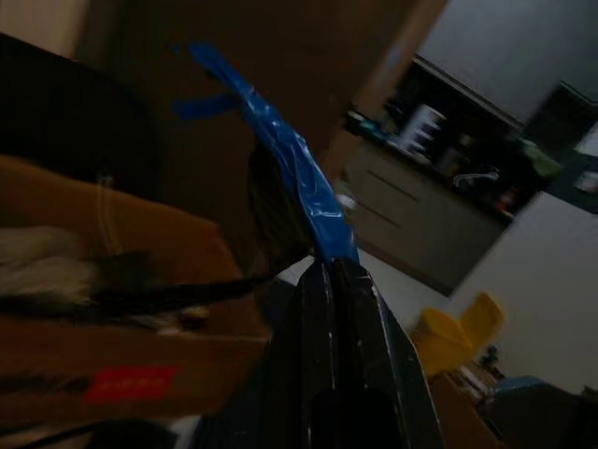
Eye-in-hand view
the point at (350,96) camera depth	776 mm.
greater camera distance (the point at (319,297), the point at (94,373))	The point at (94,373).
spatial distance the point at (350,321) to the point at (319,297)	11 mm.
distant one of the point at (295,320), the point at (121,18)	The point at (121,18).
range to the point at (350,321)	75 mm.
the point at (106,287) depth value	446 mm.
dist the point at (350,96) to the point at (121,18)	489 mm.
